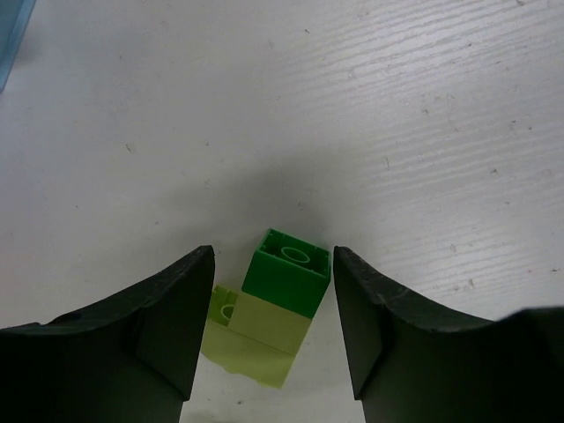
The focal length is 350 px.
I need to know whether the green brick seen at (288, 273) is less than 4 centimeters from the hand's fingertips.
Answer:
Yes
